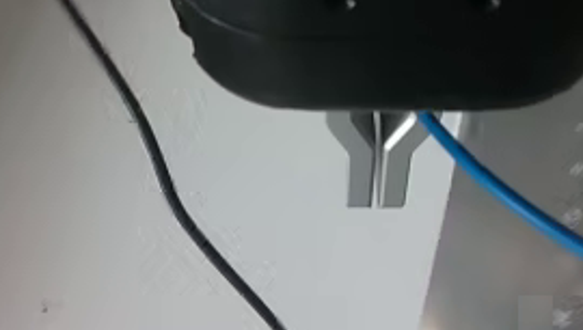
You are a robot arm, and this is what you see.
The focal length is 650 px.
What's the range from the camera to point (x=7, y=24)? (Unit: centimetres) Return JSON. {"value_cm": 147.5}
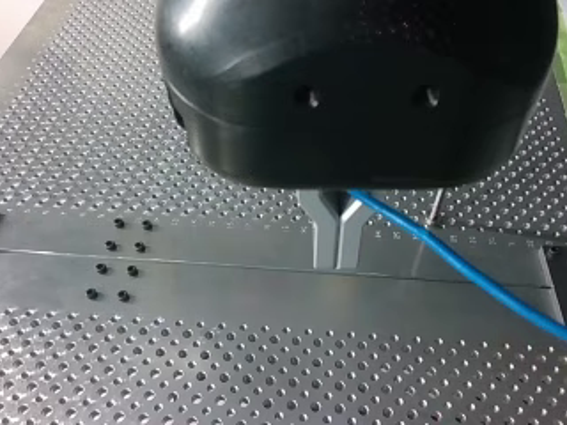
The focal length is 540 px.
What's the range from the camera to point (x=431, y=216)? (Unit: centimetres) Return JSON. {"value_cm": 57.7}
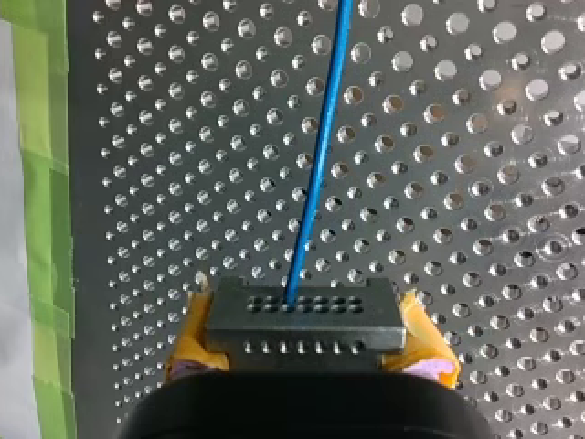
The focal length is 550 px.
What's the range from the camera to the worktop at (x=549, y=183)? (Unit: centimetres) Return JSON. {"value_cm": 25.6}
